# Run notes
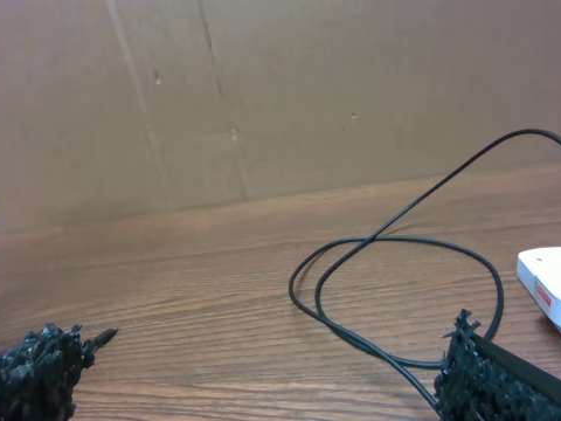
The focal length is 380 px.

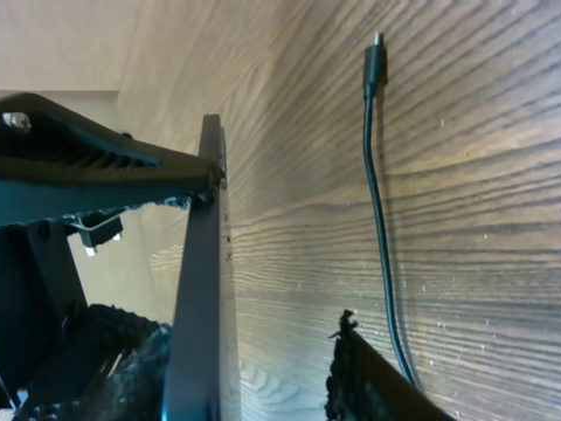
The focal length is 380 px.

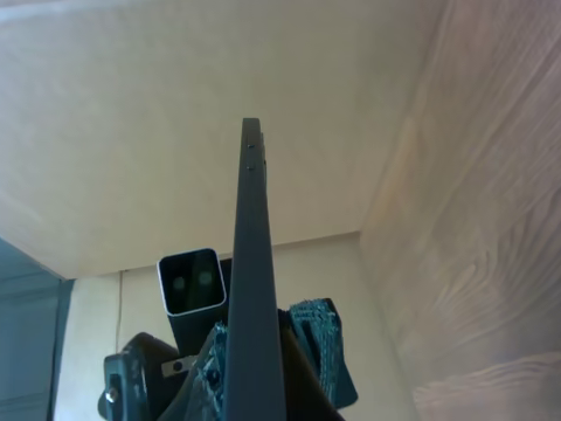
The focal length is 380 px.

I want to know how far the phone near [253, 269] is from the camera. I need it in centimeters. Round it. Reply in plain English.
That's 8 centimeters.
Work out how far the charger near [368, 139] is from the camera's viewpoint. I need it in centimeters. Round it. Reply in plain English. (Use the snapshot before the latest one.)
About 22 centimeters from the camera.
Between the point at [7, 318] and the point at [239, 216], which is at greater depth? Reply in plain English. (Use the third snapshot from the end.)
I'd go with the point at [239, 216].
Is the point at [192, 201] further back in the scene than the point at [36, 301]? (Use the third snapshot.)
No
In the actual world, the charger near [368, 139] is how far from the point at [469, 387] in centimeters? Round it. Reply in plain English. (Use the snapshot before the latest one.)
roughly 14 centimeters
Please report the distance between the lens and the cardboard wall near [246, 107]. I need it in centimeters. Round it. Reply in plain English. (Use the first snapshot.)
Roughly 59 centimeters from the viewpoint.
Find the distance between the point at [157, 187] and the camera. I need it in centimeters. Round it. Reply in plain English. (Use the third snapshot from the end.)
Looks like 67 centimeters.
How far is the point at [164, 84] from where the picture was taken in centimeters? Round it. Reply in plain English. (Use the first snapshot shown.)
Around 59 centimeters.
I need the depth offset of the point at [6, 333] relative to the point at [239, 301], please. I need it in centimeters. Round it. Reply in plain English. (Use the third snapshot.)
Around 192 centimeters deeper.
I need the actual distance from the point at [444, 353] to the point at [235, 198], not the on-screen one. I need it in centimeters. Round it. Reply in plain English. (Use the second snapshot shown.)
Close to 25 centimeters.
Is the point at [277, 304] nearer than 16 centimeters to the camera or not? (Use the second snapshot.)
No
